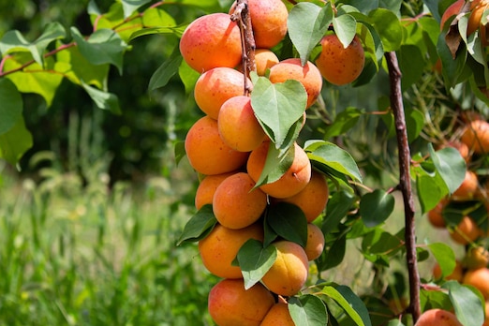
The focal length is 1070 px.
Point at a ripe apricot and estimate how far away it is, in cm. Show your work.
Location: (226, 248)
Opposite edges: (205, 266), (259, 223)
Size in the image = √((259 - 205)² + (266 - 223)²) = 69 px
True size ≈ 4.6 cm
Distance = focal length · true size / size in the image = 1070 · 4.6 / 69 = 71.3 cm
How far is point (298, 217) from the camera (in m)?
0.713
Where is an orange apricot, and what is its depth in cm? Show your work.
Location: (239, 306)
Opposite edges: (208, 302), (269, 309)
Size in the image = √((269 - 208)² + (309 - 302)²) = 61 px
True size ≈ 4.1 cm
Distance = focal length · true size / size in the image = 1070 · 4.1 / 61 = 71.9 cm
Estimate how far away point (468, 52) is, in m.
0.766
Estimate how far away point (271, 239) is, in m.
0.701
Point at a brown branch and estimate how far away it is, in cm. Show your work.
Location: (406, 185)
Opposite edges: (392, 51), (417, 319)
Size in the image = √((417 - 392)² + (319 - 51)²) = 269 px
True size ≈ 20.9 cm
Distance = focal length · true size / size in the image = 1070 · 20.9 / 269 = 83.1 cm
